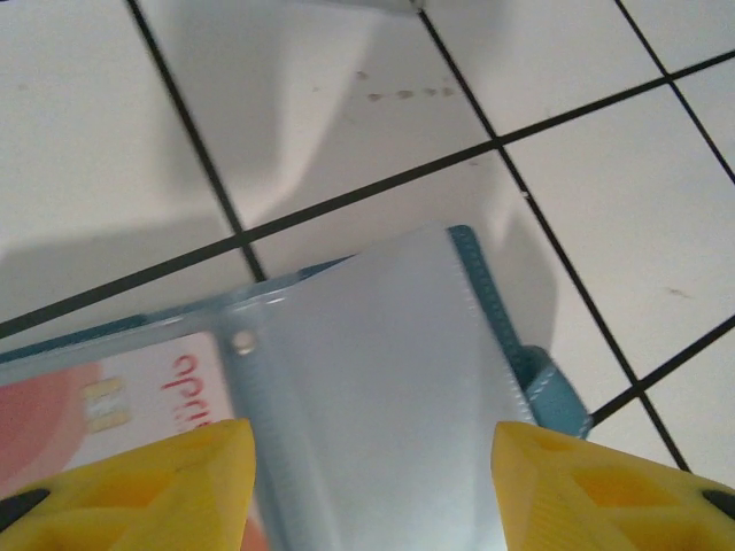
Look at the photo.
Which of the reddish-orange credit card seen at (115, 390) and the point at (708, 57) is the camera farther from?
It would be the point at (708, 57).
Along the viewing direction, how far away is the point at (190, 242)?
It's about 13.3 centimeters away.
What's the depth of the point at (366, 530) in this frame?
I'd say 12.3 centimeters.
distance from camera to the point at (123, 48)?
The point at (123, 48) sits about 14.4 centimeters away.
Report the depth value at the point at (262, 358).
Its depth is about 12.9 centimeters.
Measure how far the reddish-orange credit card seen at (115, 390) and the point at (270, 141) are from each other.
Around 8.7 centimeters.
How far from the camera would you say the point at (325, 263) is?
That's 14.1 centimeters.
